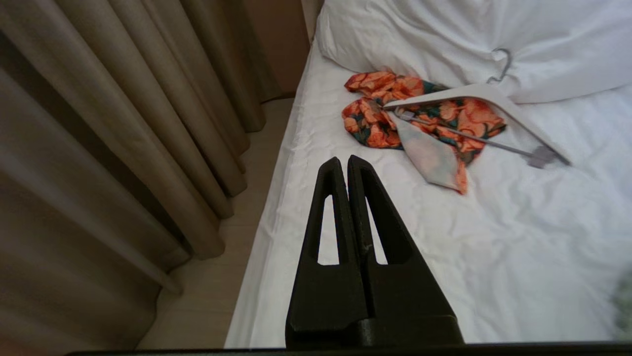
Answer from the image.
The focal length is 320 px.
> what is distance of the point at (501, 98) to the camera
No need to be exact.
about 743 millimeters
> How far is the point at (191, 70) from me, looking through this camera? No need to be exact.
about 1422 millimeters
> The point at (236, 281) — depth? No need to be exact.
about 1335 millimeters
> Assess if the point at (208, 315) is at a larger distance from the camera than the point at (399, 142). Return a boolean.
true
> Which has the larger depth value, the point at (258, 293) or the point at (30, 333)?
the point at (30, 333)
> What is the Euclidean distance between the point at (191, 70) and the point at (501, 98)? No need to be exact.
about 1238 millimeters
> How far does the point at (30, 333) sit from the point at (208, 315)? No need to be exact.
about 537 millimeters
